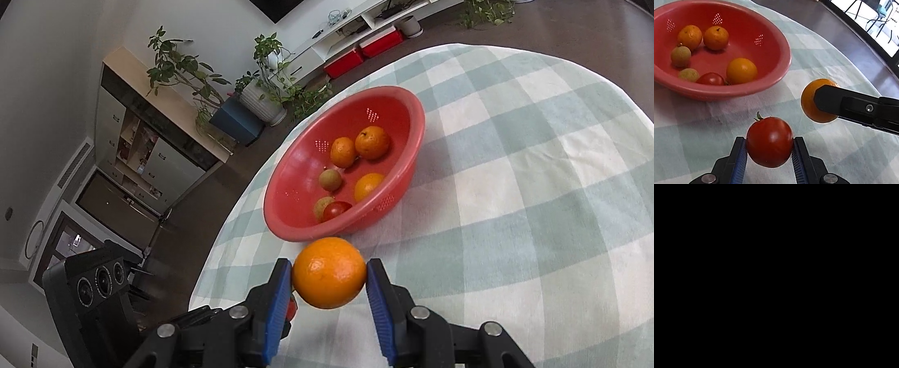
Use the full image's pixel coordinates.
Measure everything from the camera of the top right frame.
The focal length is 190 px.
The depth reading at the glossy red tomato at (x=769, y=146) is 4 inches.
